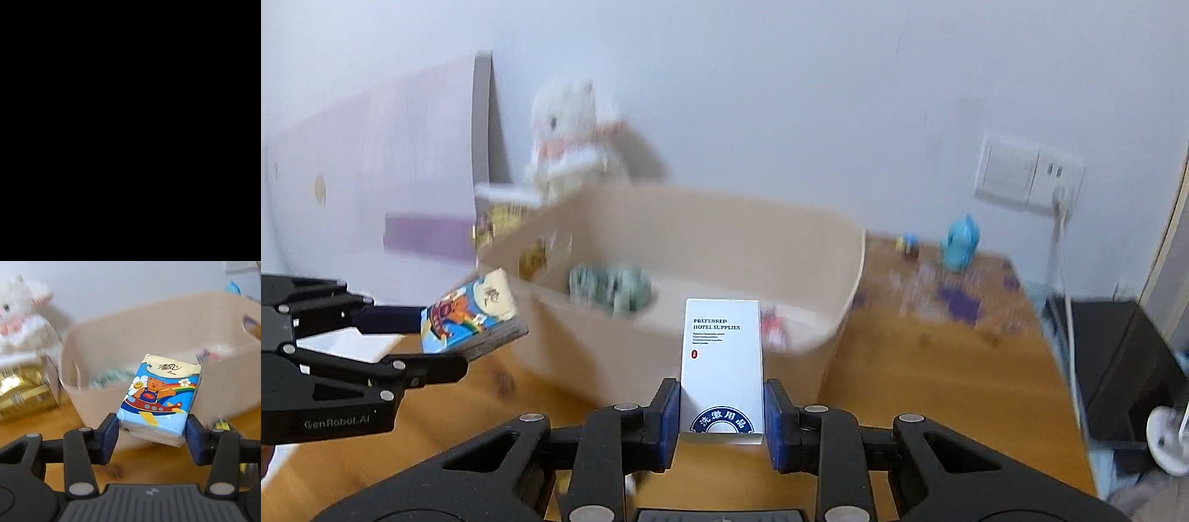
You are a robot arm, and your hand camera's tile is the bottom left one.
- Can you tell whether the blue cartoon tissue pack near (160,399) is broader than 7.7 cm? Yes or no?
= No
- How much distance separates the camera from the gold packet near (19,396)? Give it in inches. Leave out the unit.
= 14.4
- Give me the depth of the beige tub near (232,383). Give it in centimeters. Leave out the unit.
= 26.8
